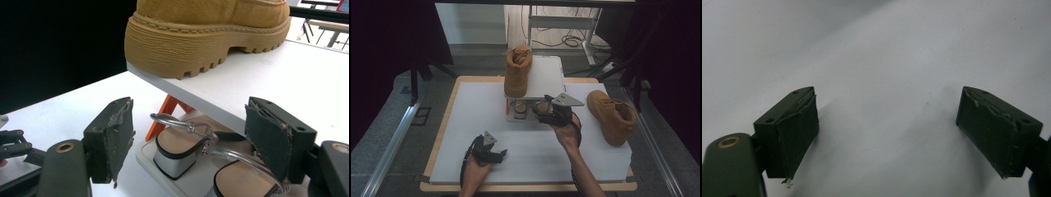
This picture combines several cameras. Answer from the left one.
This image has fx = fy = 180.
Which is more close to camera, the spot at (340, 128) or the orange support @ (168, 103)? spot at (340, 128)
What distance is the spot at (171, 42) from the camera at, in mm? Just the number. 144
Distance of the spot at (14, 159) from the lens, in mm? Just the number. 274
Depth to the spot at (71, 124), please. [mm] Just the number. 347
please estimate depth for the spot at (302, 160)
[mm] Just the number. 69
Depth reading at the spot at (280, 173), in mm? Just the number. 74
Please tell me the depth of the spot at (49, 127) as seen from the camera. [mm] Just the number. 338
